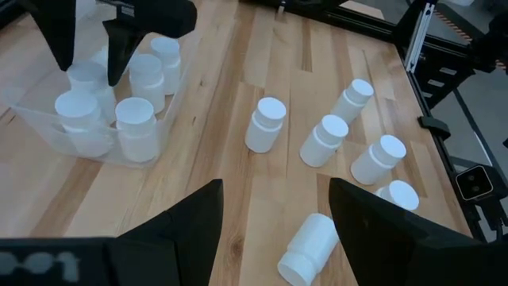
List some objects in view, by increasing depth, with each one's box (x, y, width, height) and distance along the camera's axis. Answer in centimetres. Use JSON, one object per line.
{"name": "white plastic bottle", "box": [55, 90, 59, 67], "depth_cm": 23.8}
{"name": "white plastic bottle", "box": [116, 97, 44, 66], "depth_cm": 24.7}
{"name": "white plastic bottle", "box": [278, 214, 61, 72], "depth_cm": 24.8}
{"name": "white plastic bottle", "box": [375, 180, 44, 31], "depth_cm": 27.8}
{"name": "white plastic bottle", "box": [129, 54, 36, 60], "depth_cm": 29.8}
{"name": "white plastic bottle", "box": [245, 97, 42, 56], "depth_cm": 31.0}
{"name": "white plastic bottle", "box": [300, 114, 48, 54], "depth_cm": 31.7}
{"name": "white plastic bottle", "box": [351, 135, 55, 50], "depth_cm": 31.9}
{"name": "white plastic bottle", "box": [151, 37, 30, 58], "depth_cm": 32.2}
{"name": "clear plastic bin", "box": [0, 4, 200, 164], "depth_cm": 32.4}
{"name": "white plastic bottle", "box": [331, 79, 43, 46], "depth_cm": 38.4}

